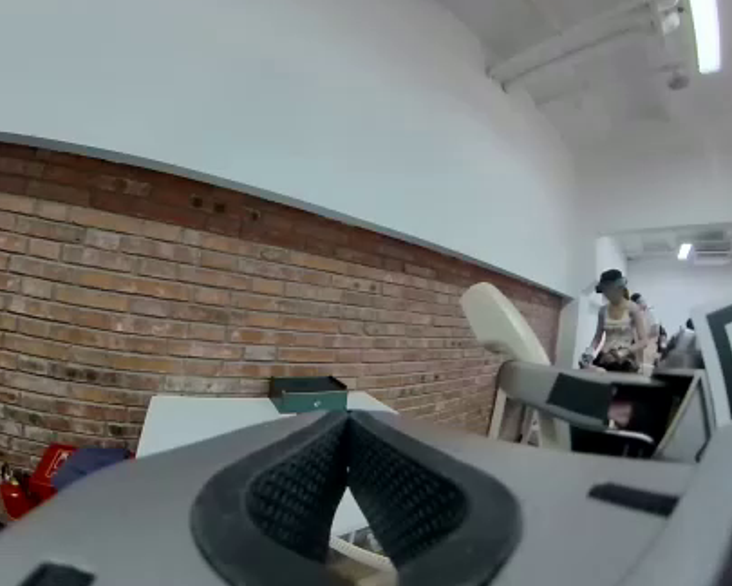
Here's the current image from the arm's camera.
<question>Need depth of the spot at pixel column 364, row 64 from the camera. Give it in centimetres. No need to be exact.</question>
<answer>93 cm</answer>
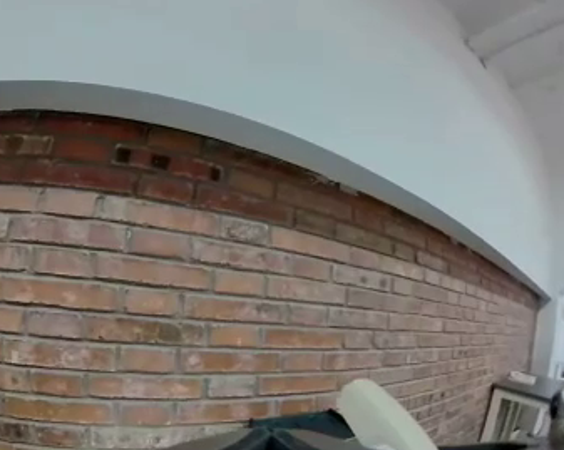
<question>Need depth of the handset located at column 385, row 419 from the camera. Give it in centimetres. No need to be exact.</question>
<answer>14 cm</answer>
